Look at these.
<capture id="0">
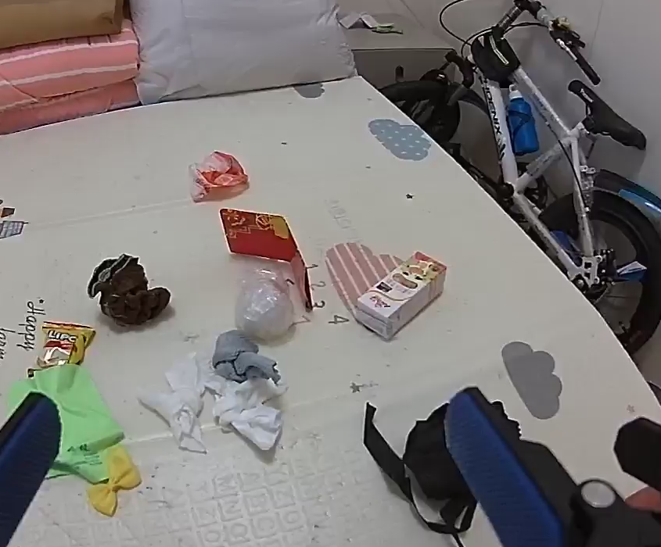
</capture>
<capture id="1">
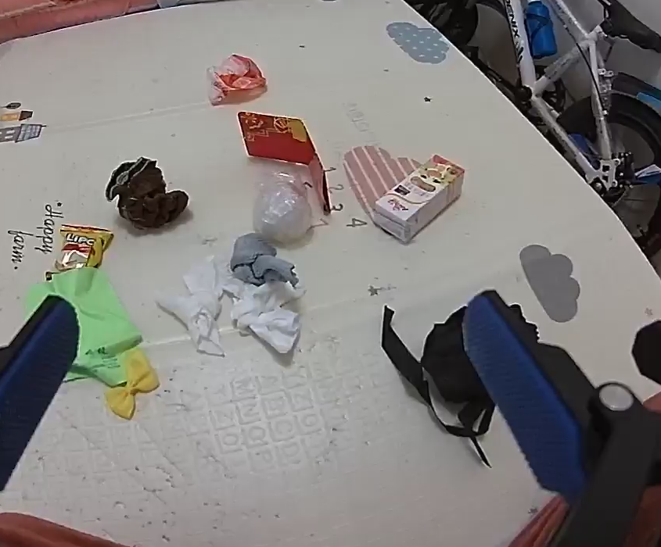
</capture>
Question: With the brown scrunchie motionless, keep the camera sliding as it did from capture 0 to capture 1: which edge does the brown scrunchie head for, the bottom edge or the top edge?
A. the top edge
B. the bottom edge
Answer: A

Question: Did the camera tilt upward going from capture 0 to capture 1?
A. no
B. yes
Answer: A

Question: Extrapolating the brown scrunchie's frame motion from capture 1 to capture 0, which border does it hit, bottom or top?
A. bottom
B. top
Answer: A

